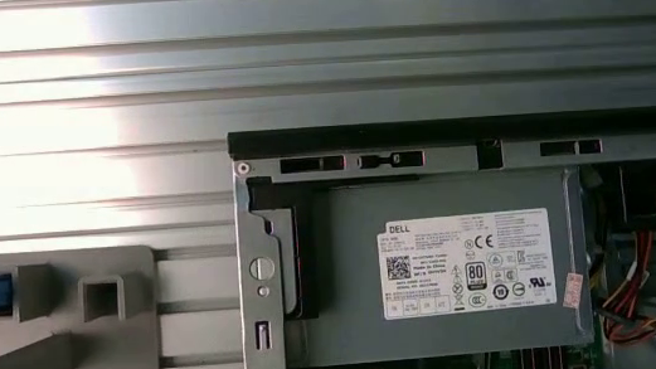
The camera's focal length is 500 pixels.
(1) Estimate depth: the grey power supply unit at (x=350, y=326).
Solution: Around 21.5 cm
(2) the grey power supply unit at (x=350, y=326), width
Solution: Around 7.7 cm
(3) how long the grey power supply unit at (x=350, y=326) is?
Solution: Around 12.0 cm
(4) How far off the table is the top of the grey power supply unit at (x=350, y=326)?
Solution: Around 15.8 cm
